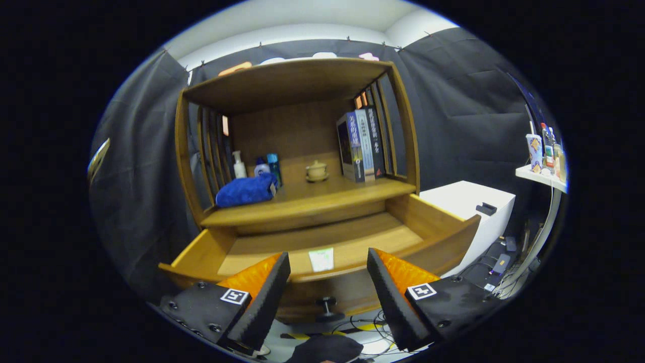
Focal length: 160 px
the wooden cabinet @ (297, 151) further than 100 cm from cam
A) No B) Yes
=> A) No
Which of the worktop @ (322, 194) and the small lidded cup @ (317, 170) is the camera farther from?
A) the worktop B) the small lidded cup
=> B) the small lidded cup
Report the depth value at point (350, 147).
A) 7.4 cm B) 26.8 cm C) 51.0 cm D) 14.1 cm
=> C) 51.0 cm
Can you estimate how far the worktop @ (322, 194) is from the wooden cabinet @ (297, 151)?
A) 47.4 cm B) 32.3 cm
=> B) 32.3 cm
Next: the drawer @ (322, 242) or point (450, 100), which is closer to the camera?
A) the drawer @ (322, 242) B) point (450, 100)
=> A) the drawer @ (322, 242)
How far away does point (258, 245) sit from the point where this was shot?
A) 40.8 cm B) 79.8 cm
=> A) 40.8 cm
